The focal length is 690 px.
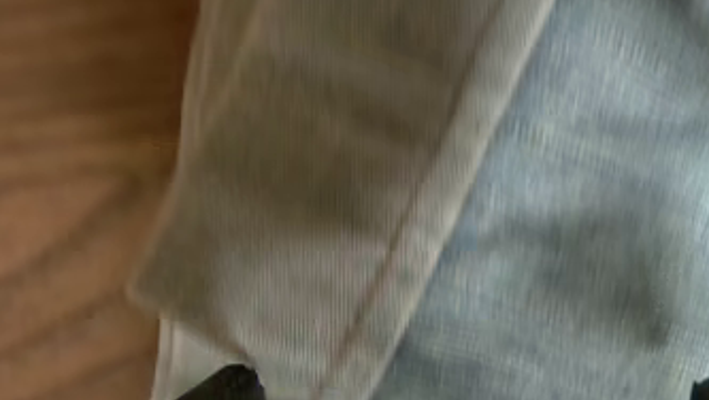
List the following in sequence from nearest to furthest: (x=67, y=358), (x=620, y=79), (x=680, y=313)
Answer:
(x=620, y=79) < (x=680, y=313) < (x=67, y=358)

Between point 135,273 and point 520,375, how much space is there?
0.076 m

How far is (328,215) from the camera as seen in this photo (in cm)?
12.3

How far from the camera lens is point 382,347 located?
134mm

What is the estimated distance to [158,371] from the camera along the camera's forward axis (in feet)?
0.482

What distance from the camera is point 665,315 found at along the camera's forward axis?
4.99 inches

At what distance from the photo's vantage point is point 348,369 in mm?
136

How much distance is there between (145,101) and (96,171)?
17mm

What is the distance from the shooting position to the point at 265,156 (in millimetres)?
121

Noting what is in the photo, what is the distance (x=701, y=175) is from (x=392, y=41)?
5.8cm

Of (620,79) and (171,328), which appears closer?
(620,79)

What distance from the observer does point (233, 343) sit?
137mm

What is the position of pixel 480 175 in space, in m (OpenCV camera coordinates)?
(0.021, -0.004, 0.115)

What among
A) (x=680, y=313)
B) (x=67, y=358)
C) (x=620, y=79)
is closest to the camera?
(x=620, y=79)

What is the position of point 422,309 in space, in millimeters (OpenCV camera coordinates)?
(13, 20, 129)

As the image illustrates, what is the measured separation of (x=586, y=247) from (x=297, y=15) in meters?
0.065

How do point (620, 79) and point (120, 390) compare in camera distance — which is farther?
point (120, 390)

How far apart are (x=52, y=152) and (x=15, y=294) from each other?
3.2 cm

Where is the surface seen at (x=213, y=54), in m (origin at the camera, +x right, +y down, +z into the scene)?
(-0.022, -0.024, 0.115)

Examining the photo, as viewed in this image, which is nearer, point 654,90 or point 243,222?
point 654,90

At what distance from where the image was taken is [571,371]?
136 mm

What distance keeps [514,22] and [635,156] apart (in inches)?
1.25

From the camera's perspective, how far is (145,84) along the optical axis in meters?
0.120
